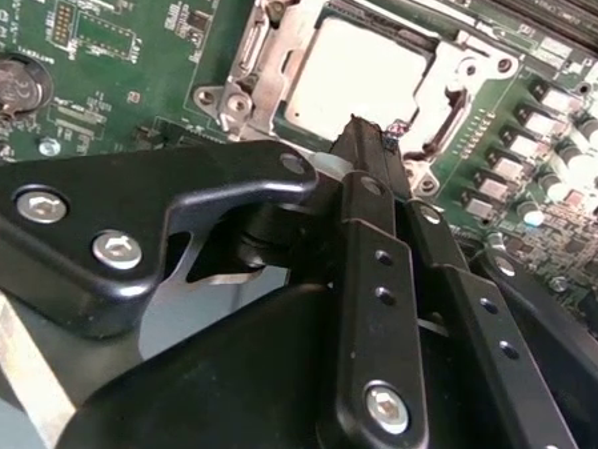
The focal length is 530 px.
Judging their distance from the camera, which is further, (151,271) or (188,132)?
(188,132)

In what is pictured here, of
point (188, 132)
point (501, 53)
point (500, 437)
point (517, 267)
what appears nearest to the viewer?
point (500, 437)

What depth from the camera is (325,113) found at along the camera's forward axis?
18.8 cm

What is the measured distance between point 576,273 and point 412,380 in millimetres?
200

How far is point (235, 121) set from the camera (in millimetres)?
197

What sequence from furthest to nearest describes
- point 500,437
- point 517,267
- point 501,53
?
point 501,53, point 517,267, point 500,437

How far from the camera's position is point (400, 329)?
78 millimetres

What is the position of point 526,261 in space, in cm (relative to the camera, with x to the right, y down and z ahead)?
(10.2, 1.7, 23.3)

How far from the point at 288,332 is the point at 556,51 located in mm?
154

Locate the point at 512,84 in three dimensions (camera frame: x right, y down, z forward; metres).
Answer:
(0.078, -0.051, 0.185)

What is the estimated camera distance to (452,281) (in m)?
0.10

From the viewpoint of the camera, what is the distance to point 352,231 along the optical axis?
0.10 meters

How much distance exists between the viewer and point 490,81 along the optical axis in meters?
0.18

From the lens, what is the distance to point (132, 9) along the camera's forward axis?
0.588ft

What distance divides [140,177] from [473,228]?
17.1cm

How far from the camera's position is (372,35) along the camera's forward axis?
170 mm

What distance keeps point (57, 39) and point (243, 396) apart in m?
0.17

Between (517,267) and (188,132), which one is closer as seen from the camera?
(517,267)

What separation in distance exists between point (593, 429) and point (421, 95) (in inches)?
4.76

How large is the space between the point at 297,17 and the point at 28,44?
0.327 ft

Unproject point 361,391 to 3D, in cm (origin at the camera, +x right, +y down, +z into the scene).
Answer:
(0.8, 2.0, 6.5)

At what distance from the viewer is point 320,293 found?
8.9 centimetres

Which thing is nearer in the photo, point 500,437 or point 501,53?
point 500,437
